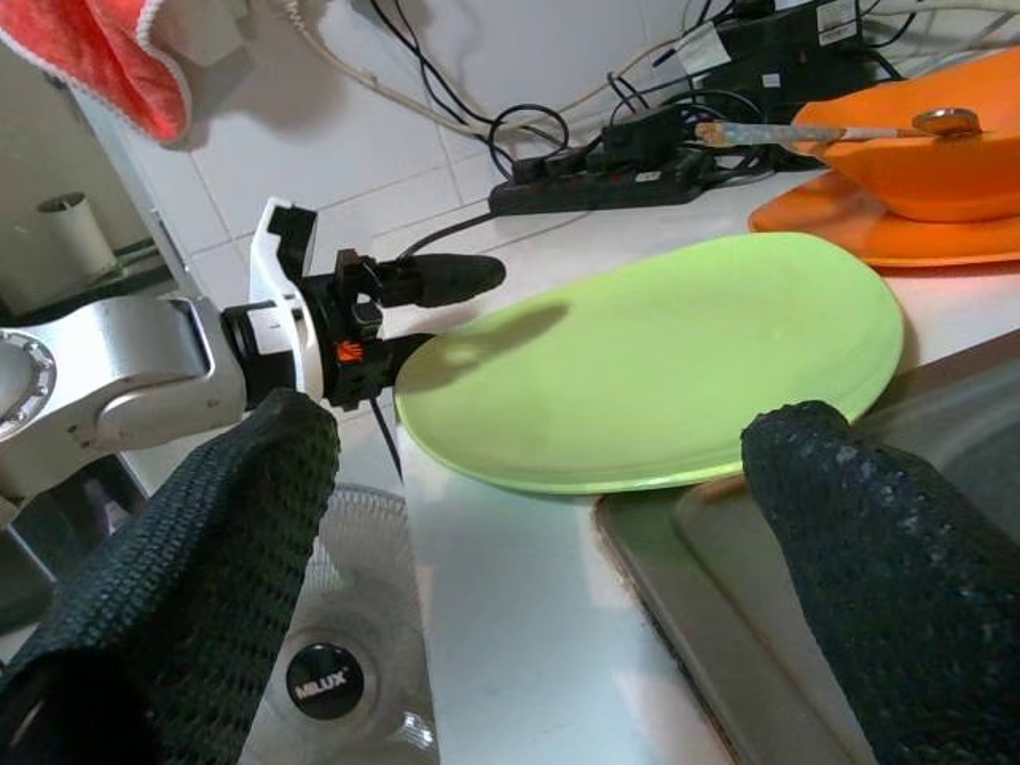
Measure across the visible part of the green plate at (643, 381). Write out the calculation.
Real size ~ 20.1 cm
Endpoints: (429, 453), (894, 298)
Size in pixels = sqrt((894 - 429)**2 + (453 - 298)**2) = 490 px
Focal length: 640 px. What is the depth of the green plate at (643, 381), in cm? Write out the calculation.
Distance from the camera = focal length * real size / size in pixels = 640 * 20.1 / 490 = 26.3 cm
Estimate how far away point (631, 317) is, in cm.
34.1
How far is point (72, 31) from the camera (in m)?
0.592
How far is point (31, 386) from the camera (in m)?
0.243
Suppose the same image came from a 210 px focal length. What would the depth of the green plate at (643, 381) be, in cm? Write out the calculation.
Distance from the camera = focal length * real size / size in pixels = 210 * 20.1 / 490 = 8.6 cm
